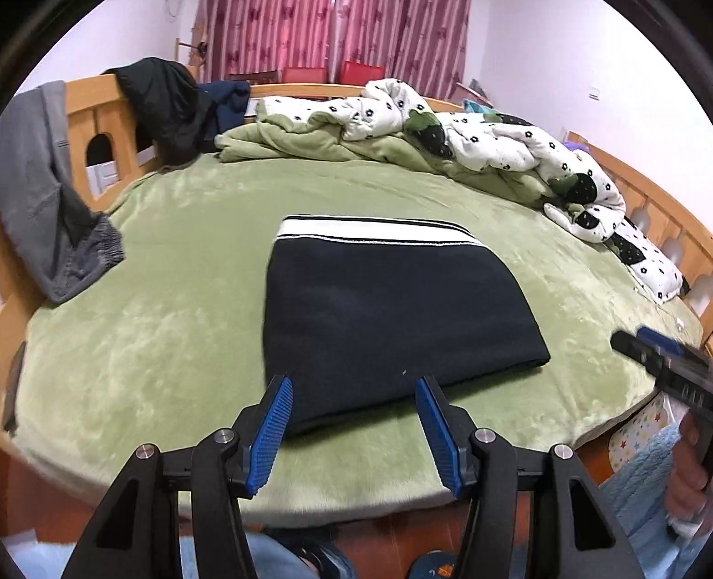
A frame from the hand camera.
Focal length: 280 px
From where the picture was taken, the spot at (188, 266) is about 14 inches away.
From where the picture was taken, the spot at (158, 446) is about 7 inches away.
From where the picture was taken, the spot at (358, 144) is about 32 inches away.
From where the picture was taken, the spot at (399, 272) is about 13 inches away.
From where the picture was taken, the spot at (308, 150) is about 31 inches away.
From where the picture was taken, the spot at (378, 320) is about 11 inches away.
